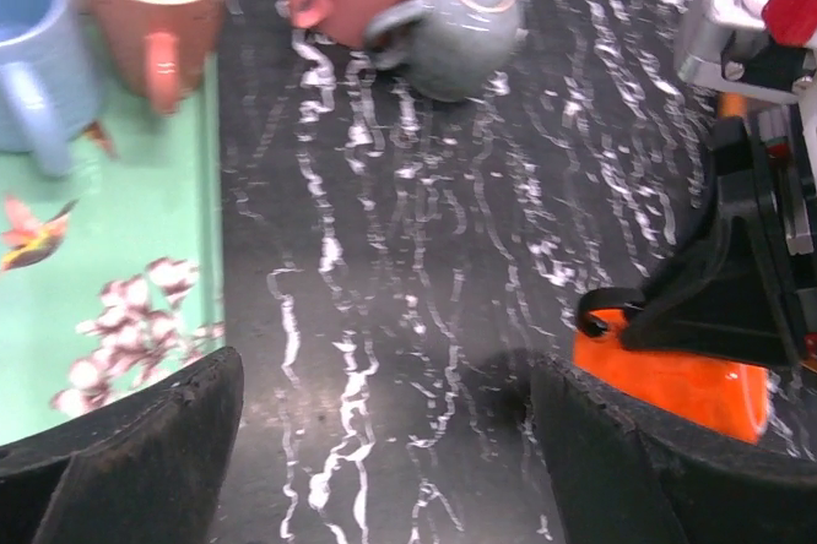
Which side border of the image, left or right, has less space between it and the green floral tray located at x=11, y=357? Answer: left
A vertical partition drawn in the image halfway between the handle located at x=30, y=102 and the salmon mug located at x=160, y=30 splits the picture in two. Which part holds the salmon mug: left or right? Answer: right
If a person described the salmon mug as being to the left of the handle here, did they get it right? Answer: no
Suppose the green floral tray located at x=11, y=357 gets nudged to the left in the picture; would it end up more centred? Answer: no
